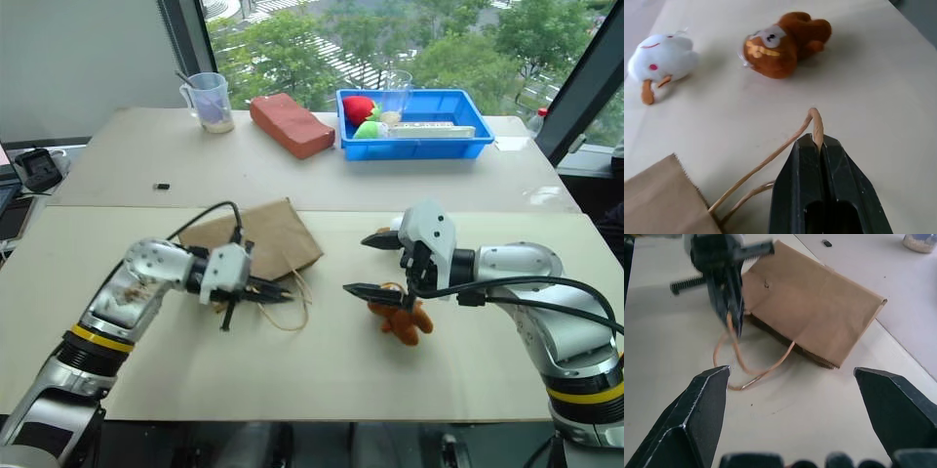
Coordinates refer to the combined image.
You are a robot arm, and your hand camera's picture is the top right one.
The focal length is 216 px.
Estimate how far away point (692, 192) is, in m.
0.14
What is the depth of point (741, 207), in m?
0.15
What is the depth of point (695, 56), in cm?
26.3
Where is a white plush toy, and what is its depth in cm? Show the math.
Location: (662, 58)
Opposite edges: (637, 81), (689, 38)
Span in pixels = sqrt((689 - 637)^2 + (81 - 38)^2) = 67 px
Physical span: about 8.1 cm
Distance = focal length * physical span / span in pixels = 216 * 8.1 / 67 = 26.1 cm
